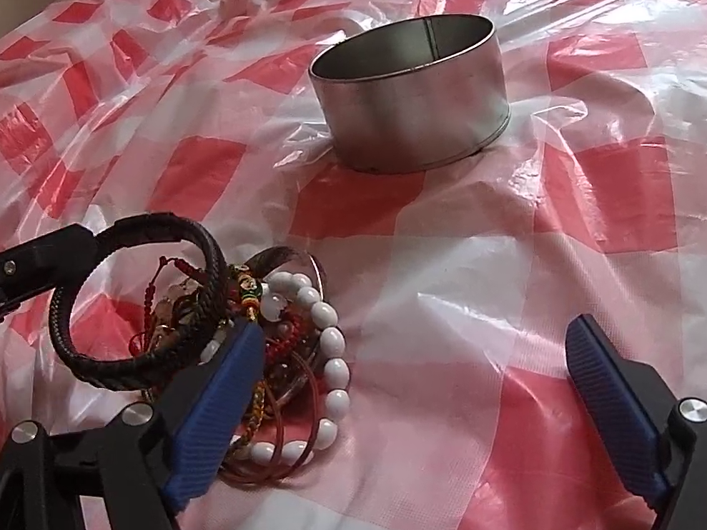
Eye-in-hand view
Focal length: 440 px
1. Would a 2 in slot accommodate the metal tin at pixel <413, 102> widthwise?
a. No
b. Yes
a
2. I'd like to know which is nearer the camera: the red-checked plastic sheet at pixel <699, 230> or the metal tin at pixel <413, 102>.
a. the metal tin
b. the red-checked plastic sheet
b
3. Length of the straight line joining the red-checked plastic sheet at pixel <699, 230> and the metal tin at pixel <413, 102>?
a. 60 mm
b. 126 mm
b
